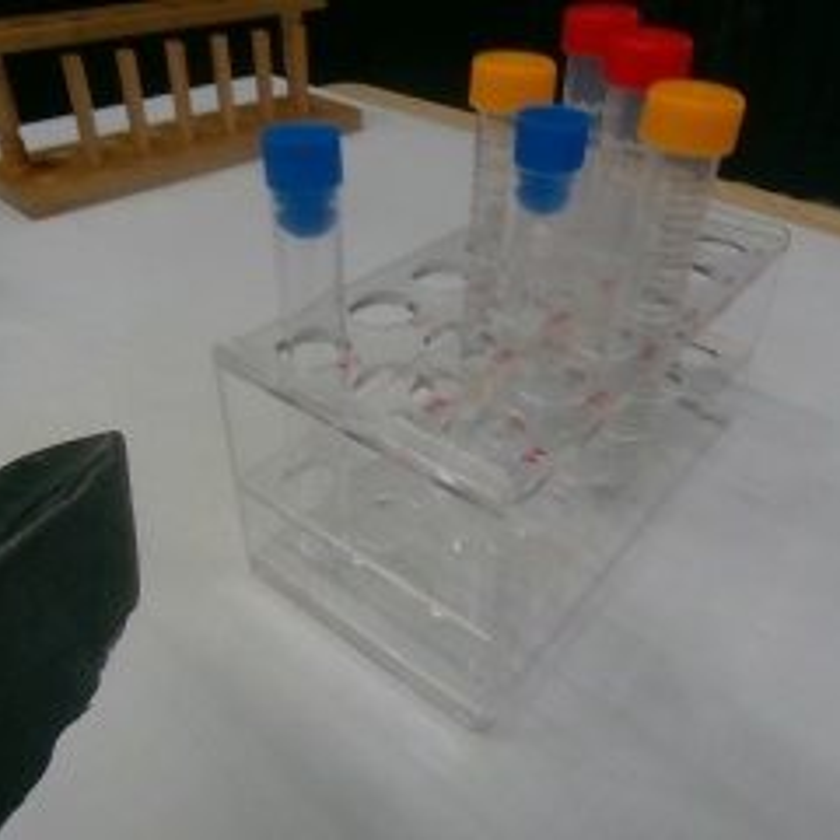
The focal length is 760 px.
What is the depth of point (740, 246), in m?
0.223
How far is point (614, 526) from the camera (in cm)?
21.9
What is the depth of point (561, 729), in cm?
17.6
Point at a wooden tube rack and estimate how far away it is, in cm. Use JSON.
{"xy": [68, 176], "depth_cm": 41.8}
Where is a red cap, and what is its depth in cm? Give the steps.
Position in the image: (652, 50)
Edge pixels: (607, 59), (691, 59)
Apparent size = 691 - 607 = 84 px
Actual size ~ 2.0 cm
Depth = focal length * actual size / apparent size = 760 * 2.0 / 84 = 18.1 cm
